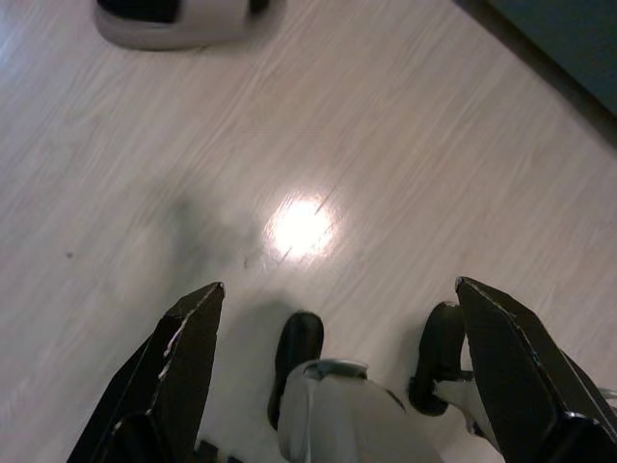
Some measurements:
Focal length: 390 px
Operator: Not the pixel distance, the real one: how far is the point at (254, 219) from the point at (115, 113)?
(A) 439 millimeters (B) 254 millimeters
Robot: B
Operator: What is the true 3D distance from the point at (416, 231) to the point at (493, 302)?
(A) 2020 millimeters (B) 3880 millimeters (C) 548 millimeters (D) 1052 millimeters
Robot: C
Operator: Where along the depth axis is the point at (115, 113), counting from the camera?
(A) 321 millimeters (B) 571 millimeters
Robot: B
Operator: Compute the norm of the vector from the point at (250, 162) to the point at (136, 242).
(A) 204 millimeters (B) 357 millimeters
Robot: A
